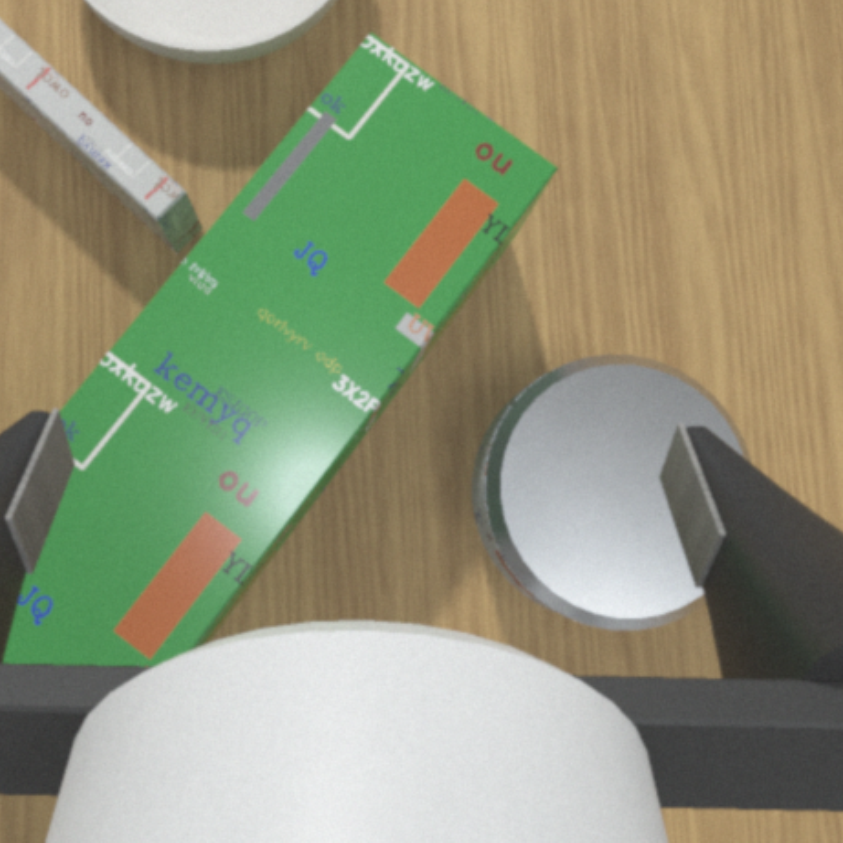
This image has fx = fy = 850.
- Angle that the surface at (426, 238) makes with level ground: 0°
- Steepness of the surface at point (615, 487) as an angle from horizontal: 0°
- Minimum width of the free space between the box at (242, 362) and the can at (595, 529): 3.2 cm
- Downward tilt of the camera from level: 81°
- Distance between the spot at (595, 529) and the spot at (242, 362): 11.7 cm
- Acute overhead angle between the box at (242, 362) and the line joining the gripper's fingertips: 54°
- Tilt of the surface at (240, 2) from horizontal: 0°
